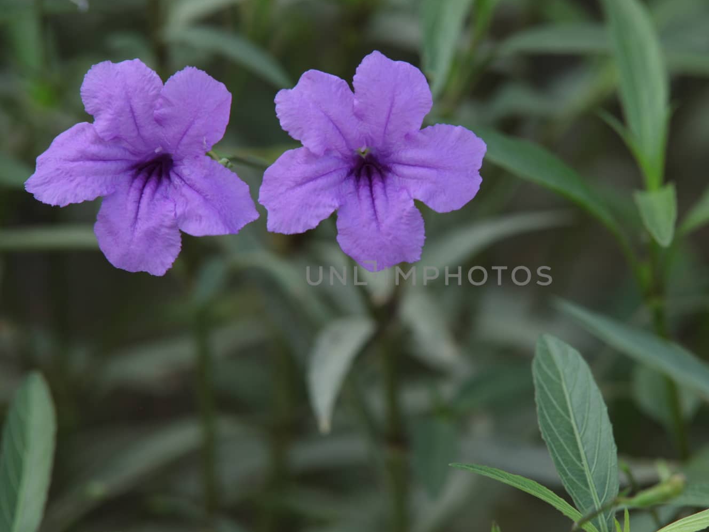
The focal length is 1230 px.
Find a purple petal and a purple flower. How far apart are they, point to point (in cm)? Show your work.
Purple petal: pixel (79, 167), depth: about 25.4 cm
Purple flower: pixel (147, 163), depth: about 26.5 cm
Difference across the image: about 1.2 cm
Depth difference = 26.5 - 25.4 = 1.1 cm
Distance = sqrt(difference across the image^2 + depth difference^2) = sqrt(1.2^2 + 1.1^2) = 1.6 cm
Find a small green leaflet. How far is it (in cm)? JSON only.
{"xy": [576, 429], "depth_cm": 26.4}
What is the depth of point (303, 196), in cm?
25.1
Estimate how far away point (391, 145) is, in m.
0.258
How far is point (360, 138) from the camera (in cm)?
25.7
